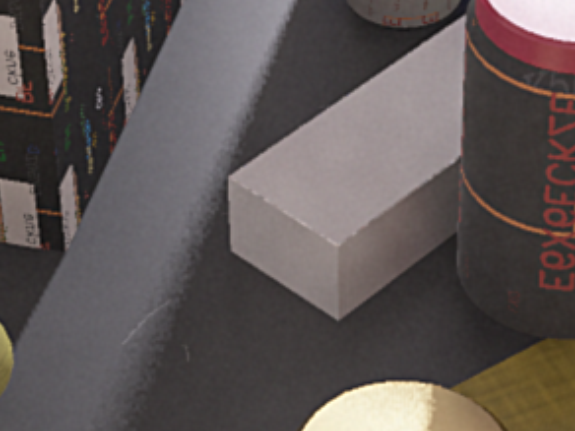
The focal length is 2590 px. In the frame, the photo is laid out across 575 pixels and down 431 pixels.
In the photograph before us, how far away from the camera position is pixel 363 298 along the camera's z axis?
3.376ft

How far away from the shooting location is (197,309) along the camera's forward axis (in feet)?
3.379

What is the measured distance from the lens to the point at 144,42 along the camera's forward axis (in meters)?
1.123

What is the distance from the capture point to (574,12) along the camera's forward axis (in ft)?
3.036

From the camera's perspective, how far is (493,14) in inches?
36.53

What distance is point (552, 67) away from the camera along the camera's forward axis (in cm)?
92.1
